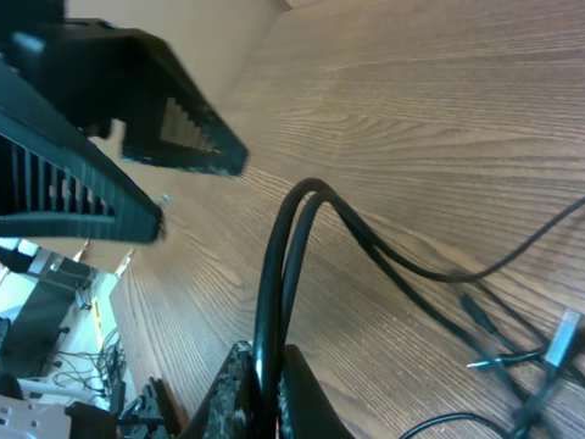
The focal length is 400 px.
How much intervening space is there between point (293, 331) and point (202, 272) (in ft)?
0.852

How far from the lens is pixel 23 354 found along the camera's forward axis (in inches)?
120.78

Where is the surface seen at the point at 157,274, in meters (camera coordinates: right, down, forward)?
(-0.272, 0.112, 0.787)

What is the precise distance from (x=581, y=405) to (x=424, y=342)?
0.113m

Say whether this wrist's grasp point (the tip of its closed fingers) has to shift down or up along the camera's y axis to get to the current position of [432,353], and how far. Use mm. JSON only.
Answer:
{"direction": "down", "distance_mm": 78}

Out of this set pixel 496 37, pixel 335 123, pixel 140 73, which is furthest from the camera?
pixel 335 123

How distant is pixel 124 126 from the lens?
0.205 metres

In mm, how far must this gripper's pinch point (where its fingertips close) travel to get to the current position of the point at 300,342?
364

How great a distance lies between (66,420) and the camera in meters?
0.383

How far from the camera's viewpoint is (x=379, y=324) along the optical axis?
1.260 ft

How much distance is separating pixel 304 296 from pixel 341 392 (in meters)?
0.121

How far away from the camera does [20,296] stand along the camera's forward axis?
3070 mm

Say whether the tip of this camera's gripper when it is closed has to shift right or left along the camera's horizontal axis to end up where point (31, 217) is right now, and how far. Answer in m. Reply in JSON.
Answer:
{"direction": "left", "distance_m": 0.087}

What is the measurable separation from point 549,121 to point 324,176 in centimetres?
26.7

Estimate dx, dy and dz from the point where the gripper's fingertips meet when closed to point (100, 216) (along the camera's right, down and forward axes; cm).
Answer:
(-6.2, -3.5, 3.7)

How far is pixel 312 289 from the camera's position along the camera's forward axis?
1.529 feet

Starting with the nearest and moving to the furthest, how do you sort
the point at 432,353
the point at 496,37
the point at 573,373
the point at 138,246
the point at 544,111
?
1. the point at 573,373
2. the point at 432,353
3. the point at 544,111
4. the point at 496,37
5. the point at 138,246

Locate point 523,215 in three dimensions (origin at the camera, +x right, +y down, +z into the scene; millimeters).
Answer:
(192, -4, 335)

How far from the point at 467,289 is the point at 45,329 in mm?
3641

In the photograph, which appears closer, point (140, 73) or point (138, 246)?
point (140, 73)

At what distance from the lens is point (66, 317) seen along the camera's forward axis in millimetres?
3212

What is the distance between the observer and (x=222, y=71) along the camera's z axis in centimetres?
95.1

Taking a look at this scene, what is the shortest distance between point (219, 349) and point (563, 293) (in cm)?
40.6

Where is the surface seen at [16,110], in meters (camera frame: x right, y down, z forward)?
(-0.083, -0.033, 0.114)

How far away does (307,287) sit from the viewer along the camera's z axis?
0.474m

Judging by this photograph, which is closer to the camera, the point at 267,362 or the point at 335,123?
the point at 267,362
